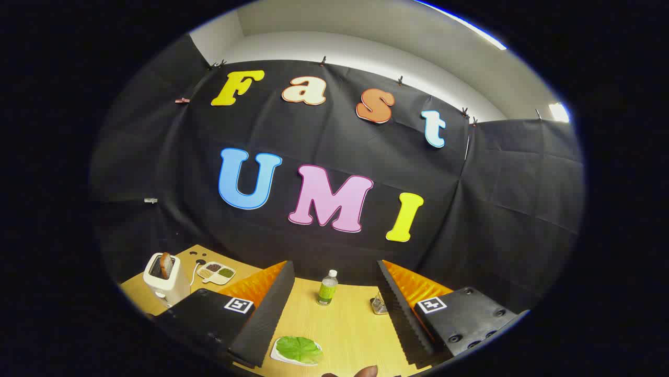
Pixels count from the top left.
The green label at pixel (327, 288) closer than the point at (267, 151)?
Yes.
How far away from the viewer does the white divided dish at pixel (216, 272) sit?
Close to 53.8 cm.
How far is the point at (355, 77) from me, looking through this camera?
About 74.2 cm.
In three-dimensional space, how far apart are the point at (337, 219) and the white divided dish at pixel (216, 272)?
I'd say 64.6 cm.
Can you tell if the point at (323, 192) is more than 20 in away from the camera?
Yes.
